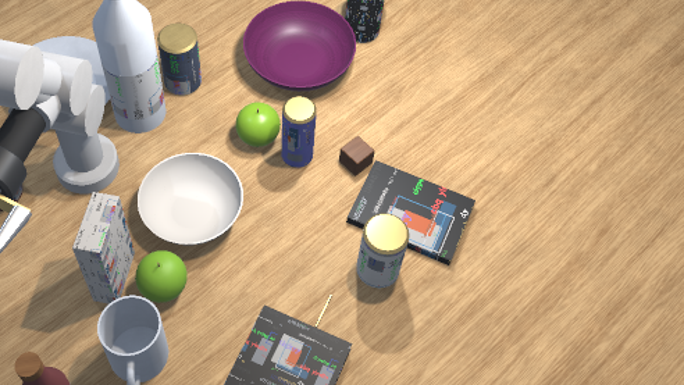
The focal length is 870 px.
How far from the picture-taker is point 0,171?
1.025 m

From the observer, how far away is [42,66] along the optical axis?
1035mm

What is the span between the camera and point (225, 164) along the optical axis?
1.381 meters

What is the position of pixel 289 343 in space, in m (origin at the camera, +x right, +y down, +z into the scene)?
(-0.076, 0.216, 1.265)

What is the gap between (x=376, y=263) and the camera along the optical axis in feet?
4.164

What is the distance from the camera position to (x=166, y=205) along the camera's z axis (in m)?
1.382

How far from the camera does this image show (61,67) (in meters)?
1.128

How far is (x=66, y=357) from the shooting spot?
4.099 feet

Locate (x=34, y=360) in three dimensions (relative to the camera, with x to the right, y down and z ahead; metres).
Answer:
(-0.358, 0.196, 1.008)

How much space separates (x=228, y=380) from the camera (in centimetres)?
123.1

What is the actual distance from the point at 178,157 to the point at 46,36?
1.289 feet
